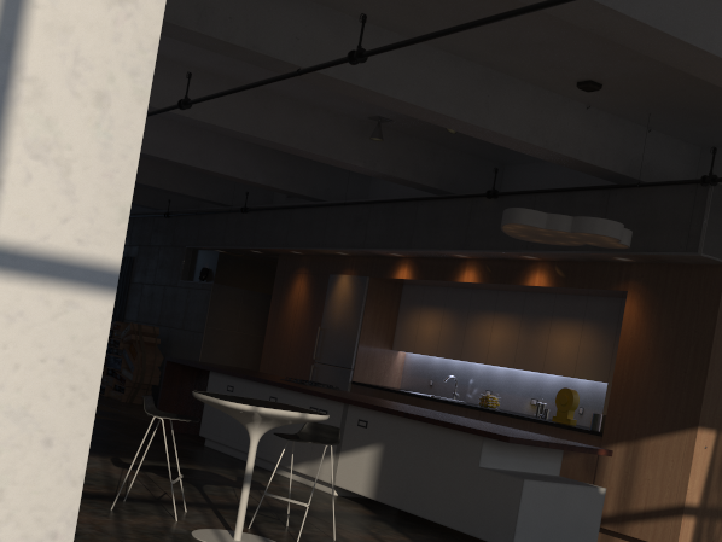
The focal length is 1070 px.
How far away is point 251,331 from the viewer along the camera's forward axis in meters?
17.3

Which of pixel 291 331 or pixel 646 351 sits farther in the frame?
pixel 291 331

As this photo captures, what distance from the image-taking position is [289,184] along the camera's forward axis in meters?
14.9

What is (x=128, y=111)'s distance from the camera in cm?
147

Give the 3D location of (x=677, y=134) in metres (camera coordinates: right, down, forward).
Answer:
(3.01, -1.28, 10.43)

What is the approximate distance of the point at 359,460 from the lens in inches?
391

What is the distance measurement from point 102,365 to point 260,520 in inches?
269

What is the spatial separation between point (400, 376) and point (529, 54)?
659cm

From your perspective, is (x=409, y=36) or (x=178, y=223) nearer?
(x=409, y=36)

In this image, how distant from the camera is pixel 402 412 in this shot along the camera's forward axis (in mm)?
9325

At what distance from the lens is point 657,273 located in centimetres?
1018

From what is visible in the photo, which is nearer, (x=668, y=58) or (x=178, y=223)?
(x=668, y=58)

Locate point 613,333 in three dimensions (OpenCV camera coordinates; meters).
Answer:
(2.63, 0.66, 11.22)

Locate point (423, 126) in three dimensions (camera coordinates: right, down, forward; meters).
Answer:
(0.67, -1.57, 11.85)

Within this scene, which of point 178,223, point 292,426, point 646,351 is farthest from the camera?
point 178,223

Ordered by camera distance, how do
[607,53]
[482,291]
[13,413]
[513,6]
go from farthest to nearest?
[482,291]
[607,53]
[513,6]
[13,413]

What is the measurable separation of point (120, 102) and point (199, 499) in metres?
7.49

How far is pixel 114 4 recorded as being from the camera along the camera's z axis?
1.46m

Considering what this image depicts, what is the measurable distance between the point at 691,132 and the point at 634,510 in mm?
3566

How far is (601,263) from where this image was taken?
1081cm

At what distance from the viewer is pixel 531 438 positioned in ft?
27.6

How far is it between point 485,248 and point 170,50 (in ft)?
12.7

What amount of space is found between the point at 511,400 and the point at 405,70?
5.16m
